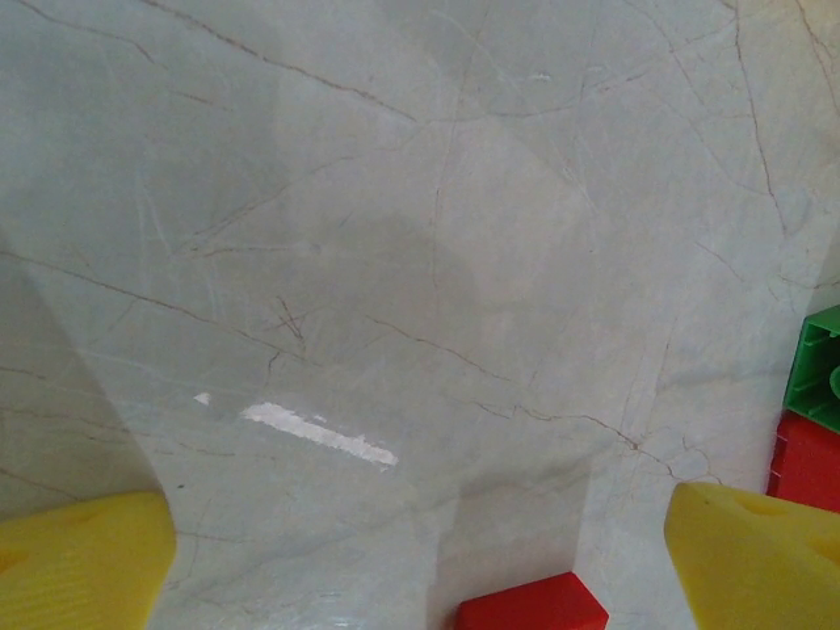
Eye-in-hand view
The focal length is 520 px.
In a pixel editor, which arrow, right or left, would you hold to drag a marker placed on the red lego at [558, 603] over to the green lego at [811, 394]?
Right

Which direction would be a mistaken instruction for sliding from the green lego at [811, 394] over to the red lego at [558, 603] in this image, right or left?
Right

